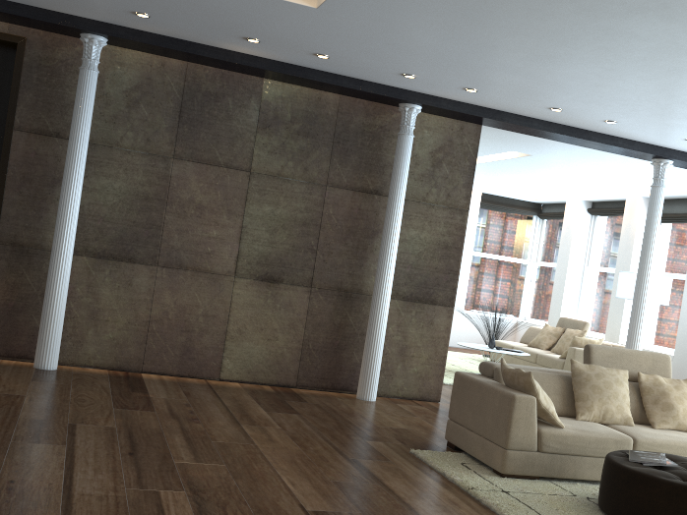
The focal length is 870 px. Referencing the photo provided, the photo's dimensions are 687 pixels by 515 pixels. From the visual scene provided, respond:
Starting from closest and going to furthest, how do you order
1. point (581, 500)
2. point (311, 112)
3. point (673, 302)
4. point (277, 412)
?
1. point (581, 500)
2. point (277, 412)
3. point (311, 112)
4. point (673, 302)

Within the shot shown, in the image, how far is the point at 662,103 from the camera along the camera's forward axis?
719cm

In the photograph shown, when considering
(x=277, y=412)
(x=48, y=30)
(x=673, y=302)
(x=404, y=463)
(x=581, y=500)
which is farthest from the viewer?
(x=673, y=302)

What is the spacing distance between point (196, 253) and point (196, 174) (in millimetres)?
730

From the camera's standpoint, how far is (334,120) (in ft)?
28.0

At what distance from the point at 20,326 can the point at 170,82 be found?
2569mm

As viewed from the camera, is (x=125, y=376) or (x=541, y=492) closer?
(x=541, y=492)

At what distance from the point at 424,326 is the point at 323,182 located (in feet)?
5.91

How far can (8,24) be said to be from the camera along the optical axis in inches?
302

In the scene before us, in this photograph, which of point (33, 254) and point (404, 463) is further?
point (33, 254)

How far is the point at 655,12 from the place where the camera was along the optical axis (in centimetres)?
501

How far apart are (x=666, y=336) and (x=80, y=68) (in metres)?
9.28

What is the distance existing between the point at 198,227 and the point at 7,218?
1.64 metres

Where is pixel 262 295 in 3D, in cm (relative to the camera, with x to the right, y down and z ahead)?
(-78, 36, 839)

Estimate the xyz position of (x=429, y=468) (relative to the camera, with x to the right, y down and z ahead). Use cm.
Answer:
(58, 143, 586)

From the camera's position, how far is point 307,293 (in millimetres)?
8517

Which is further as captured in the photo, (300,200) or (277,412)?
(300,200)

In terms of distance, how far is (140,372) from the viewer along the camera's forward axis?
26.6 ft

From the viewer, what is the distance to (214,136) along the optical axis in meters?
8.21

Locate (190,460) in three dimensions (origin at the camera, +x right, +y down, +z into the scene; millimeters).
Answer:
(-903, 1202, 5177)

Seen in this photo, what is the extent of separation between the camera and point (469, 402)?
639cm

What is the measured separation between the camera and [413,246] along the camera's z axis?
28.9ft

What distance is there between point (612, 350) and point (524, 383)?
51.7 inches
